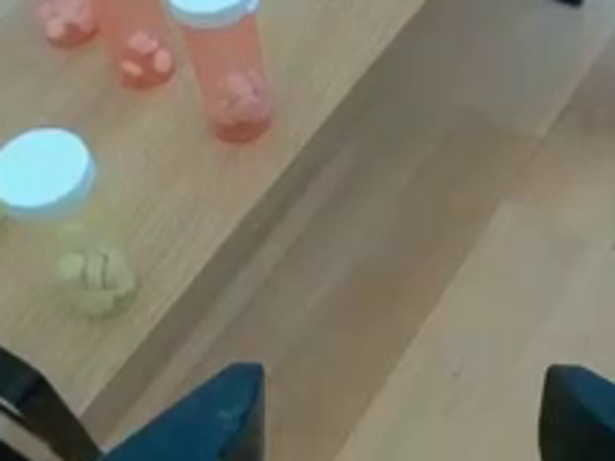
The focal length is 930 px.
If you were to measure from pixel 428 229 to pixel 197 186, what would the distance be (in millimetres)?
189

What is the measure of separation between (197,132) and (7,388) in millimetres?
122

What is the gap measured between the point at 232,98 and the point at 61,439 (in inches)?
4.82

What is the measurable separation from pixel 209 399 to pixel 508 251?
38.3cm

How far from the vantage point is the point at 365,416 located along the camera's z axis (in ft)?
1.362

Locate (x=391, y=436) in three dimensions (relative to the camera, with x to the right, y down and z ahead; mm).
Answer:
(37, 92, 408)

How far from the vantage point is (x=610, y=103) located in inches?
20.31

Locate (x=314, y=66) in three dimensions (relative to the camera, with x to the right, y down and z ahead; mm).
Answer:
(3, -61, 349)

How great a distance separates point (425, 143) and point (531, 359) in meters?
0.144

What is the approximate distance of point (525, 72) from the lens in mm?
539

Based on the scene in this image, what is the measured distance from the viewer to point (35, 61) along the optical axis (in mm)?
363

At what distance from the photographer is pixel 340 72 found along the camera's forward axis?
1.137ft

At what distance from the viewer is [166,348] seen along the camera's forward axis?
291 mm

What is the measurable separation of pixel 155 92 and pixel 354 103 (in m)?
0.074

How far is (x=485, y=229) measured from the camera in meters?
0.472

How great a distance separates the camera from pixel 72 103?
0.345 meters

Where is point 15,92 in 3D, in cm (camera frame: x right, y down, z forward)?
(-11.1, -5.2, 35.2)

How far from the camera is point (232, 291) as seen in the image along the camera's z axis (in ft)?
1.528
